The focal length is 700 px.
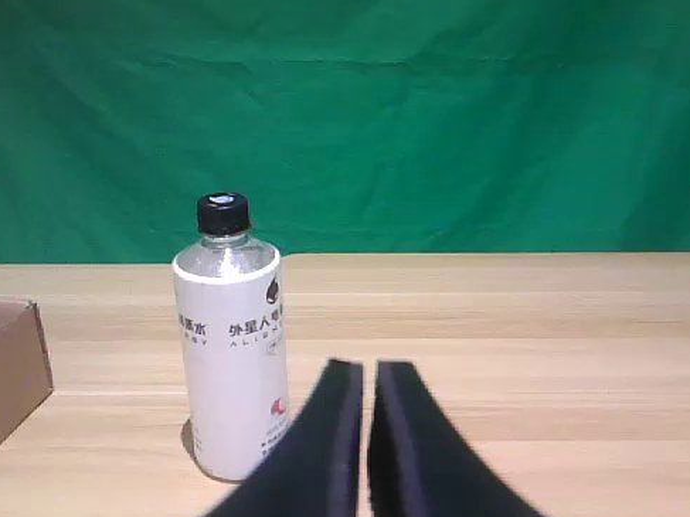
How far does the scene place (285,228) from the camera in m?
1.057

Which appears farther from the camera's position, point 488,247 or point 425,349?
point 488,247

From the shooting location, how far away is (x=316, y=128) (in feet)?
3.239

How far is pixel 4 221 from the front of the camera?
1079 mm

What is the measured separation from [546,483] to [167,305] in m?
0.406

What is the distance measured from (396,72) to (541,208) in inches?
11.31

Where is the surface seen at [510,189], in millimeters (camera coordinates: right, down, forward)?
(238, -100, 996)

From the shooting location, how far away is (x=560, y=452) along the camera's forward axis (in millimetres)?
486

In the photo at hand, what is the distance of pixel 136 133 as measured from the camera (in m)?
1.009

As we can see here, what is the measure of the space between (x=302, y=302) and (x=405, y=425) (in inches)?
23.92

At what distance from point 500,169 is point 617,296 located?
13.18 inches

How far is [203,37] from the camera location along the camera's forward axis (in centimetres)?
94.5

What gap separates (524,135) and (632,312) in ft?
1.212

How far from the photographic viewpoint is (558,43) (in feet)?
2.968

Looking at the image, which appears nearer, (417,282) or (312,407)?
(312,407)

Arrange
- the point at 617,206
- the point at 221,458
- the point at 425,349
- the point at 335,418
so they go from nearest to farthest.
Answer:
1. the point at 335,418
2. the point at 221,458
3. the point at 425,349
4. the point at 617,206

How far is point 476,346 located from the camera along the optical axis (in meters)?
0.617

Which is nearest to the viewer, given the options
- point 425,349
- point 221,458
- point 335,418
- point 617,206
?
point 335,418

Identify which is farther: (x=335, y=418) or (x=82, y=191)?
(x=82, y=191)

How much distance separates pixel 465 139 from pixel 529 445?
566 mm

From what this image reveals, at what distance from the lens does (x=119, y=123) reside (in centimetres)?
100.4

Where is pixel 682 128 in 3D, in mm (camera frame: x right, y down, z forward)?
(456, -177, 935)

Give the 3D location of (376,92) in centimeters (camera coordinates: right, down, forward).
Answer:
(4.3, -22.9, 95.8)
